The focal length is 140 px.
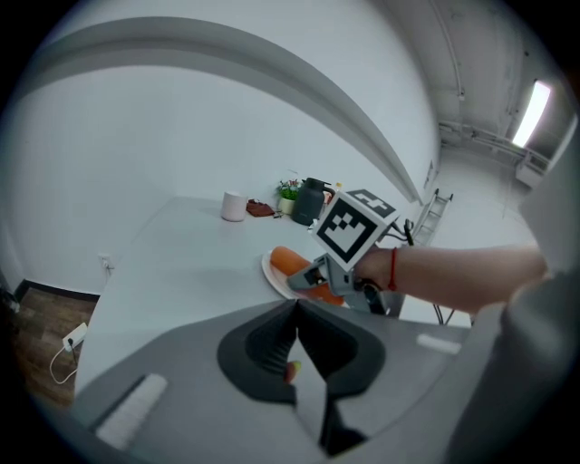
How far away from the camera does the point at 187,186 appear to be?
19.12 inches

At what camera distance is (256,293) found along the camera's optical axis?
208 mm

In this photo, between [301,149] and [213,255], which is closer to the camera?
[213,255]

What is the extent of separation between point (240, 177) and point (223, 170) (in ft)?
0.27

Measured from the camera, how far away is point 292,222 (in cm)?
60.3

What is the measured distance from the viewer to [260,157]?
1.944 feet

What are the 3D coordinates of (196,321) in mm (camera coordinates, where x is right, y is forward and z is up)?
(-118, 133, -112)

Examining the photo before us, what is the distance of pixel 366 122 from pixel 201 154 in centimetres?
95.8

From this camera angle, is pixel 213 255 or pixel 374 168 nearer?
pixel 213 255

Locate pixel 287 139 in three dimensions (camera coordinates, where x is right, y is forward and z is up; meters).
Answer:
(-0.015, 0.611, 0.469)

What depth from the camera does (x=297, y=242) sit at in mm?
428

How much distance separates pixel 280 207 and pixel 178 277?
57.2cm

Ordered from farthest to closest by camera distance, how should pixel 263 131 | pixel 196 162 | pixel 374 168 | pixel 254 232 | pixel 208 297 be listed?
pixel 374 168 → pixel 263 131 → pixel 196 162 → pixel 254 232 → pixel 208 297

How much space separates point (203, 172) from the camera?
498 millimetres

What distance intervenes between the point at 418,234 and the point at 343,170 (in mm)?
2696

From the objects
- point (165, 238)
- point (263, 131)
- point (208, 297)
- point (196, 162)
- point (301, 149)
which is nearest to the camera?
point (208, 297)

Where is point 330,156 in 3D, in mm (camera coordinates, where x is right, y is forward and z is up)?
(248, 777, 476)

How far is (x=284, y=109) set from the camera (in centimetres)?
52.8

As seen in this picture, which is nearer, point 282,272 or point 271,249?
point 282,272

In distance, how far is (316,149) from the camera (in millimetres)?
712

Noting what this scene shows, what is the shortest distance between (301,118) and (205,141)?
0.48 metres

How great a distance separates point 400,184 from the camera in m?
1.42

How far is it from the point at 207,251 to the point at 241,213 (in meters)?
0.21
